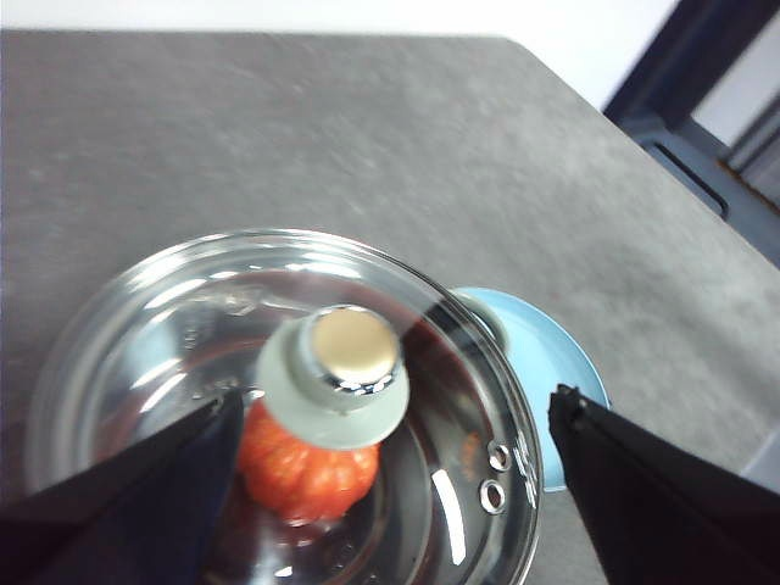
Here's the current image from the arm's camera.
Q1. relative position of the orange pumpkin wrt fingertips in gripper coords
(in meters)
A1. I'd say 0.045 metres to the left, 0.113 metres down and 0.110 metres forward.

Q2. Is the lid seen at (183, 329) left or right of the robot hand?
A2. It's left for the lid seen at (183, 329).

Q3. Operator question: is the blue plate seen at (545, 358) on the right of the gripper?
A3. Yep

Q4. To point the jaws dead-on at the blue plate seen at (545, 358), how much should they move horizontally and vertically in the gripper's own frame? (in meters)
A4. Aligning the claw with the blue plate seen at (545, 358) in the gripper frame takes 0.146 metres to the right and 0.183 metres down.

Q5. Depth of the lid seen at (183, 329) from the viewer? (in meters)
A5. Maybe 0.309 metres.

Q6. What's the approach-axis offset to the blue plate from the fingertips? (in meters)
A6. Looks like 0.379 metres.

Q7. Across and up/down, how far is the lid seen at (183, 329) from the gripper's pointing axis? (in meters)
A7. To center the lid seen at (183, 329) on the tool axis, the gripper moves 0.120 metres to the left and 0.056 metres down.

